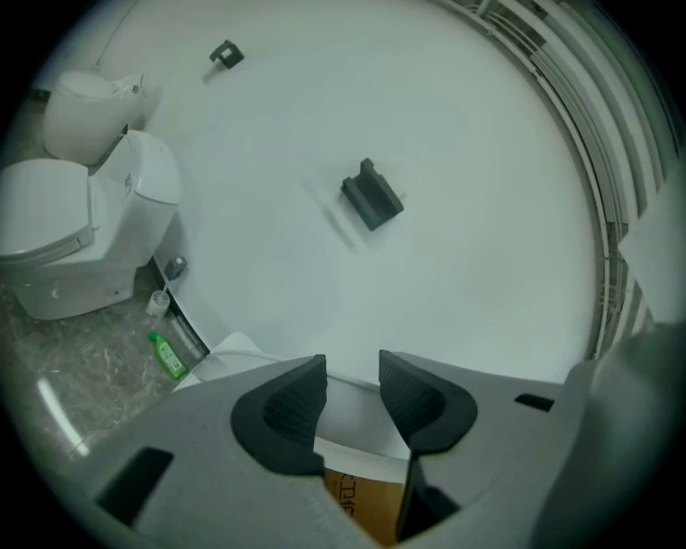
est. distance the black bracket seen at (372,196) to the spot at (333,187) (cm):
12.9
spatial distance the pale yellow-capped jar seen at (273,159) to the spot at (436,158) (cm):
pale yellow-capped jar not found
